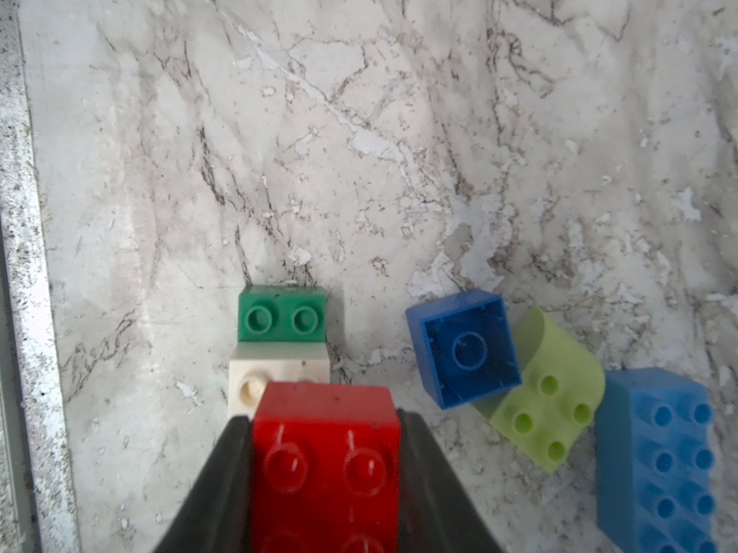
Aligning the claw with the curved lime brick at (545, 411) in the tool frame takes 9 cm to the right and 4 cm down.
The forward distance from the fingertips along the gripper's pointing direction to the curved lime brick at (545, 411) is 4 cm.
